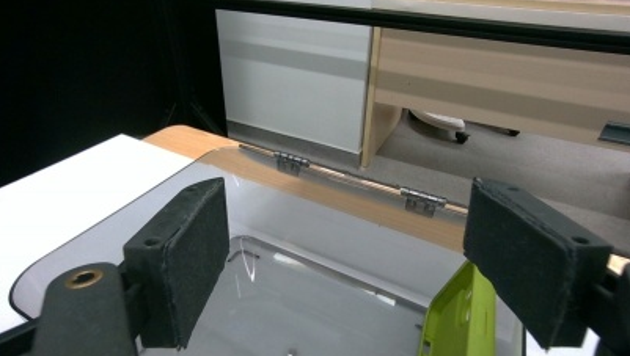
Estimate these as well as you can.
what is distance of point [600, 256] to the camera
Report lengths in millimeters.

62mm

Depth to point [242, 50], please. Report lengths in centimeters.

153.0cm

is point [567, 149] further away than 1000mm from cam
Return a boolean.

true

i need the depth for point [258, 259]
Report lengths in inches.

12.2in

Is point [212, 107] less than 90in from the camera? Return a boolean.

true

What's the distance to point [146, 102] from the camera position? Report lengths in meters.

1.385m

